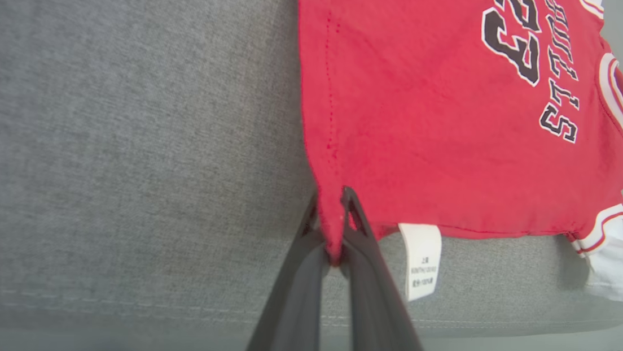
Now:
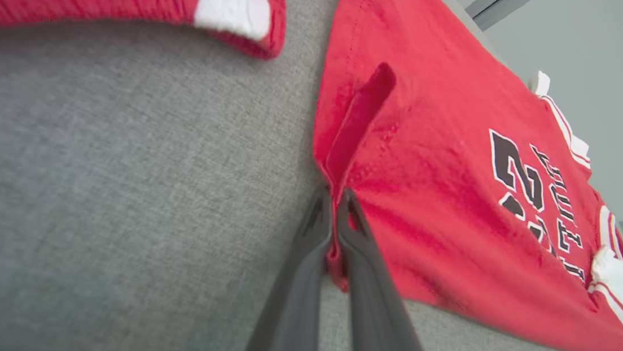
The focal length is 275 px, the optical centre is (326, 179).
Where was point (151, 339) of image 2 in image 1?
[221, 68]
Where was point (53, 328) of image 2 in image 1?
[159, 52]
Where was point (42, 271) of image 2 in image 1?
[144, 14]
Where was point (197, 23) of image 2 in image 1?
out of view
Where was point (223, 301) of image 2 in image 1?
[264, 52]
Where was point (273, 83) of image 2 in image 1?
out of view
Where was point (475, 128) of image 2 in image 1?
out of view
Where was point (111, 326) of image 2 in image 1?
[194, 56]
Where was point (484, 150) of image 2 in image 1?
out of view
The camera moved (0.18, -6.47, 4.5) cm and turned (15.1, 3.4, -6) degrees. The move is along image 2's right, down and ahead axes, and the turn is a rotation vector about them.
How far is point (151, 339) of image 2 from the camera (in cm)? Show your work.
In image 1: (221, 68)
Lens distortion: too large to triangulate
Depth ≈ 7.4 cm
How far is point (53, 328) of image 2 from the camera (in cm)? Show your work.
In image 1: (159, 52)
Lens distortion: too large to triangulate
Depth ≈ 6.4 cm
